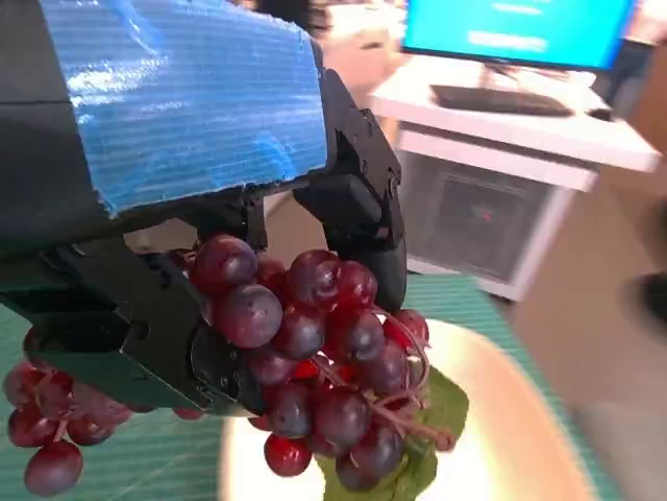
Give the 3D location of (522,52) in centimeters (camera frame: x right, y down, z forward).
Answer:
(55.2, -58.0, 117.4)

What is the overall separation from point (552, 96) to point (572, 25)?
278 mm

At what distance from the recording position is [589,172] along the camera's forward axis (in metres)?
1.14

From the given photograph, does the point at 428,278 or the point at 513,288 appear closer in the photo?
the point at 428,278

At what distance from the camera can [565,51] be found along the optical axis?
114.9 cm

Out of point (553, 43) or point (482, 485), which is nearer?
point (482, 485)

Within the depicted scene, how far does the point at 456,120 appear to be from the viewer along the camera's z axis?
114.0 centimetres

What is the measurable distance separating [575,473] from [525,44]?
1226 mm

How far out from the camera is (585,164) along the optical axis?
3.734 ft

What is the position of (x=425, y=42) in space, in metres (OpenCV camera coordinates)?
(0.279, -0.627, 1.208)

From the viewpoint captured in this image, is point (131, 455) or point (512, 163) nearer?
point (131, 455)

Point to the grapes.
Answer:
(313, 365)

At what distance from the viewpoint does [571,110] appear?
1.25m

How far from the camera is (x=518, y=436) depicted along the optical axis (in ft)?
1.04

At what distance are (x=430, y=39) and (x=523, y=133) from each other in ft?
1.29

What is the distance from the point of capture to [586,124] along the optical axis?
119.9cm

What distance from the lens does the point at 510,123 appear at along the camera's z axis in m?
1.12

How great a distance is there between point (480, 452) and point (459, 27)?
1.20 m
